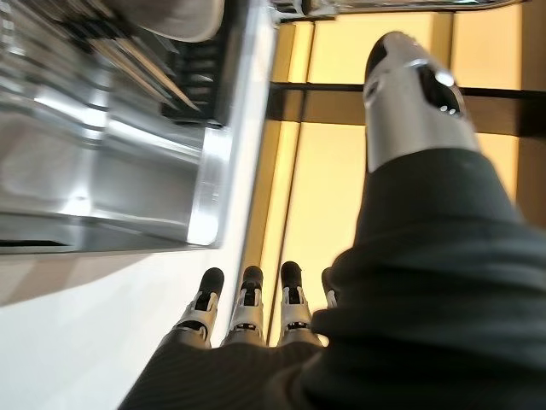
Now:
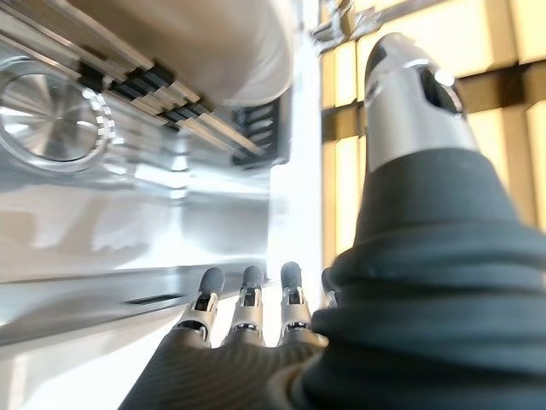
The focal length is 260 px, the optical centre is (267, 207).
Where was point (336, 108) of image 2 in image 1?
[286, 87]
